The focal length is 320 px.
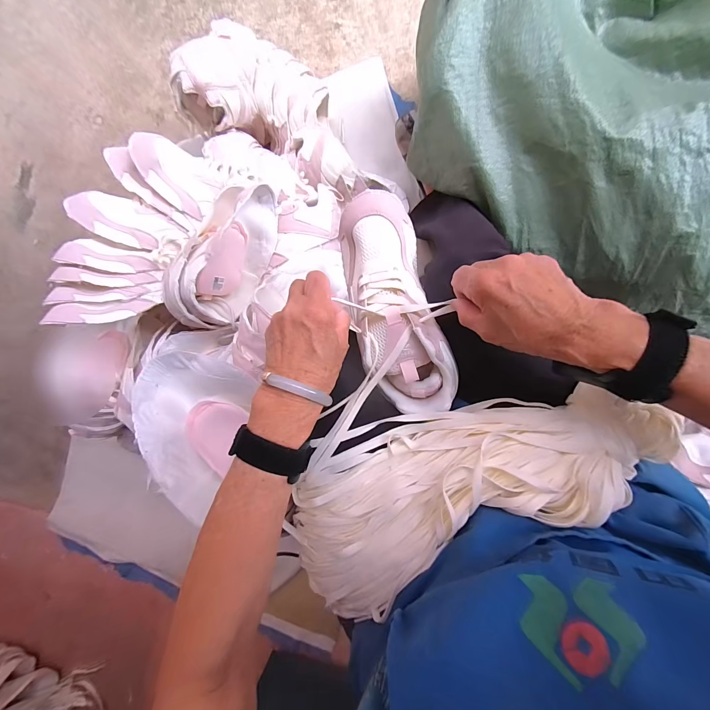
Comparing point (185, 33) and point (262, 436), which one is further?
point (185, 33)

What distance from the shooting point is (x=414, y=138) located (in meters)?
0.530

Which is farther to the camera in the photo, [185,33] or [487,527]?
[185,33]

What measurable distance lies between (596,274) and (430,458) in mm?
423

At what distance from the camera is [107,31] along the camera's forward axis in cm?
94.8

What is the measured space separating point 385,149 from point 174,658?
913mm

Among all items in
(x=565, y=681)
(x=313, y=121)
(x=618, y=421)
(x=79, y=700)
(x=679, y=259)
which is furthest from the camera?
(x=79, y=700)

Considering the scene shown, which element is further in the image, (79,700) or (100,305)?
(79,700)

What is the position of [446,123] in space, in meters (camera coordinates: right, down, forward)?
(0.136, -0.346, 0.483)

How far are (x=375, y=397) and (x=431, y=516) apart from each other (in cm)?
13.2

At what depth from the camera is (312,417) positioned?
0.264 meters

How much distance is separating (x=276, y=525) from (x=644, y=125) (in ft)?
2.034

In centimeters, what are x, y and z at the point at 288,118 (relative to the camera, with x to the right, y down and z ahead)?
(-14.5, -50.8, 69.2)

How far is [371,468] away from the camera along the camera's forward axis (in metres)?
0.347

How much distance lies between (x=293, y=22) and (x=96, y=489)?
4.391ft

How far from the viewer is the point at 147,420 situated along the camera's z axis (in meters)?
0.385

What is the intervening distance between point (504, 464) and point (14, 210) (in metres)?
1.437

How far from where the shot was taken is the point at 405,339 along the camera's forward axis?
339 millimetres

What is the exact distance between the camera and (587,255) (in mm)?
498

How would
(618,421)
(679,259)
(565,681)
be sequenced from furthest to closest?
(679,259), (618,421), (565,681)

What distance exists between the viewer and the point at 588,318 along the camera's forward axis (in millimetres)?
228

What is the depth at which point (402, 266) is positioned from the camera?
1.164ft

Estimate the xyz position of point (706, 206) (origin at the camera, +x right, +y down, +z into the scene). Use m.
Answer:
(0.460, -0.194, 0.426)
